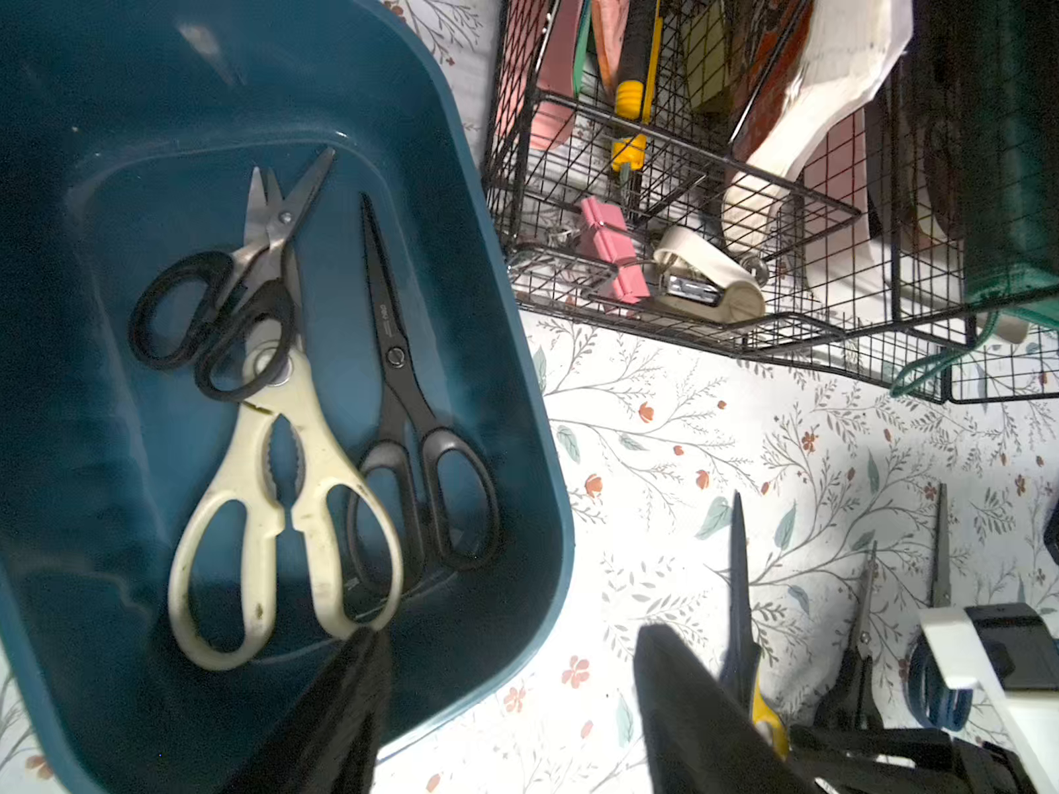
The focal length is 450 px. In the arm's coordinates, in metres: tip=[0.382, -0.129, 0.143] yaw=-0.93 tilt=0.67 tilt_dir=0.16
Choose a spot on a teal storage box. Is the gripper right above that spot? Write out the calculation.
Teal storage box: pixel (10, 357)
Going straight down, the gripper lands at: (418, 543)
Offset right in the picture ≈ -0.131 m
Offset up in the picture ≈ 0.067 m
Picture right, in the arm's axes = (cos(yaw), sin(yaw)) = (cos(-0.93), sin(-0.93)) = (0.598, -0.802)
Picture up, in the arm's axes = (-sin(yaw), cos(yaw)) = (0.802, 0.598)
Move = offset right × picture right + offset up × picture up = -0.131 × (0.598, -0.802) + 0.067 × (0.802, 0.598) = (-0.025, 0.145) m
New position = tip + move = (0.382, -0.129) + (-0.025, 0.145) = (0.357, 0.016) m
Length of the move = √((-0.025)² + 0.145²) = 0.147 m
Lined up (within 0.02 m)? 0.147 ≥ 0.02, so no
